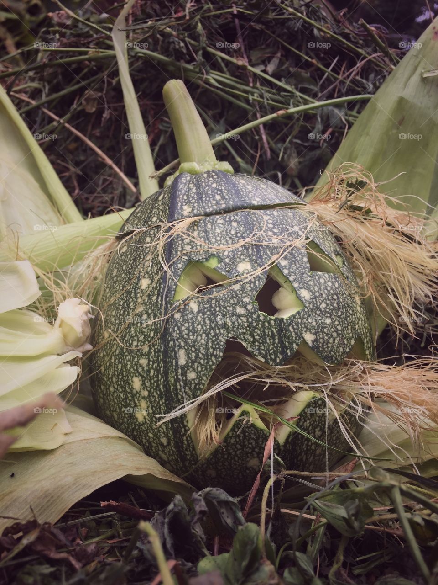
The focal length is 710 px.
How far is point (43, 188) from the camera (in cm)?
63.8
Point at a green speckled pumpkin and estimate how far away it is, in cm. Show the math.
Location: (216, 305)
Endpoints: (204, 485), (239, 176)
Apparent size = √((239 − 204)² + (485 − 176)²) = 311 px
Physical size ≈ 19.9 cm
Depth = focal length × physical size / apparent size = 710 × 19.9 / 311 = 45.4 cm
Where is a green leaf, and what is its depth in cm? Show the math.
Location: (344, 511)
Endpoints: (316, 498), (365, 520)
Apparent size = √((365 − 316)² + (520 − 498)²) = 54 px
Physical size ≈ 2.9 cm
Depth = focal length × physical size / apparent size = 710 × 2.9 / 54 = 38.1 cm
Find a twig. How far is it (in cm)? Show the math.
Location: (270, 118)
Endpoints: (154, 172), (368, 93)
Apparent size = √((368 − 154)² + (172 − 93)²) = 228 px
Physical size ≈ 19.4 cm
Depth = focal length × physical size / apparent size = 710 × 19.4 / 228 = 60.4 cm
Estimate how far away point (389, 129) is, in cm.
57.5
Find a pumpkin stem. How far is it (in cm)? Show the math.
Location: (187, 125)
Endpoints: (170, 80), (202, 164)
Apparent size = √((202 − 170)² + (164 − 80)²) = 90 px
Physical size ≈ 6.7 cm
Depth = focal length × physical size / apparent size = 710 × 6.7 / 90 = 52.9 cm
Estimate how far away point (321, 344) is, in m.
0.45
